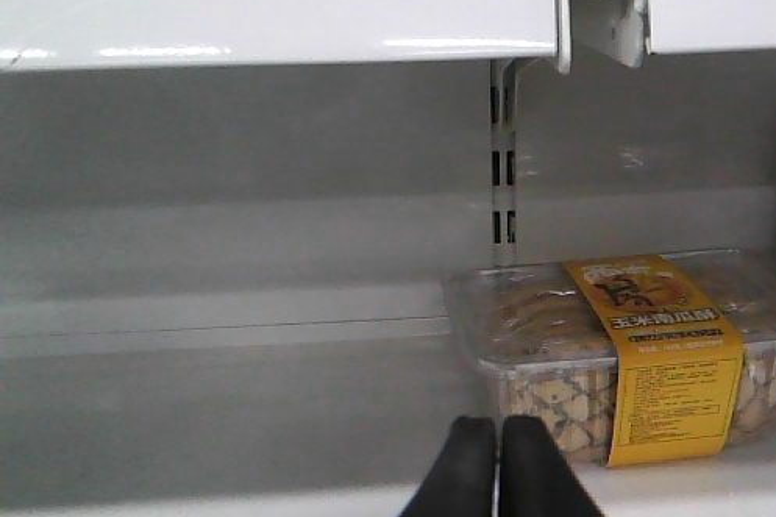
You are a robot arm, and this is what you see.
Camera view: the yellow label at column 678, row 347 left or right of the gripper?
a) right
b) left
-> a)
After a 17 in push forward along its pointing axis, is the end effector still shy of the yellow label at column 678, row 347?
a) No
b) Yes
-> a)
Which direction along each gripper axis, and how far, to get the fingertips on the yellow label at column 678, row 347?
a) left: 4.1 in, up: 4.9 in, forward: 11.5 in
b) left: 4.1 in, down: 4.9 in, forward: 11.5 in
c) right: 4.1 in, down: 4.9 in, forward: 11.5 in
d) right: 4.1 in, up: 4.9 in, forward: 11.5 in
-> c)
